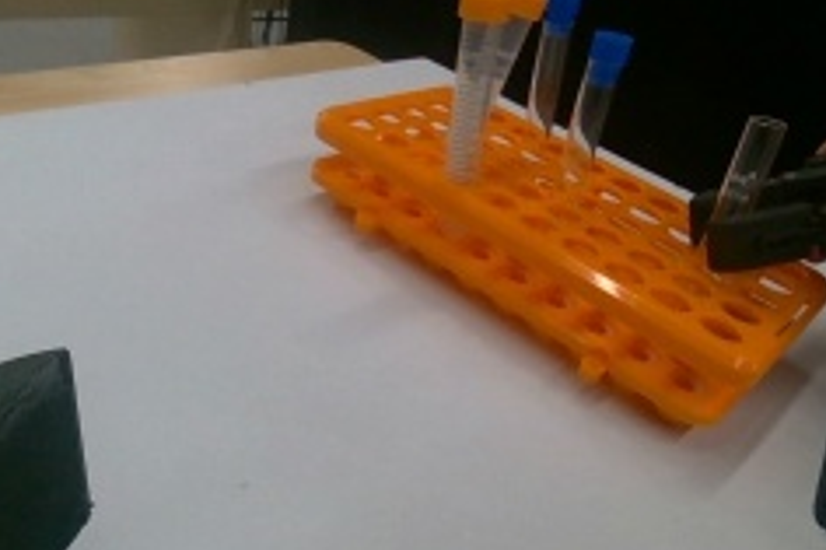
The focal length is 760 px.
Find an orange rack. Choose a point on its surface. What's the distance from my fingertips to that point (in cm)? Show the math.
Where the fingertips would meet: pixel (438, 377), depth ≈ 11.2 cm
Orange rack: pixel (568, 250), depth ≈ 33.7 cm
Ahead = object depth - fingertip depth = 33.7 - 11.2 = 22.5 cm
Right of the fingertips ≈ 7.8 cm
Down from the fingertips ≈ -5.2 cm
Straight-line distance = √(ahead² + right² + down²) = √(22.5² + 7.8² + (-5.2)²) = 24.4 cm
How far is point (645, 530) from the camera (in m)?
0.277
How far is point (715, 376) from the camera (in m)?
0.294
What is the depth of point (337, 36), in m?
1.515
